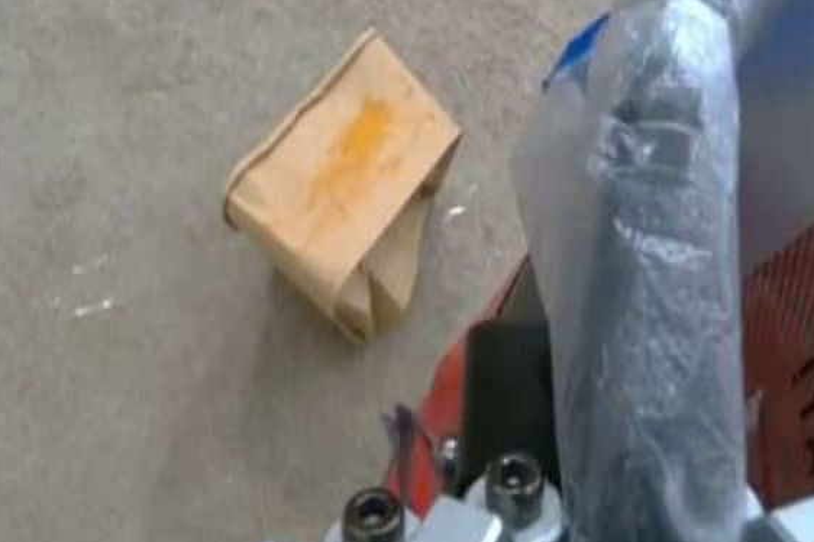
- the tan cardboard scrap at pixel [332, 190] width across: 0.134 m.
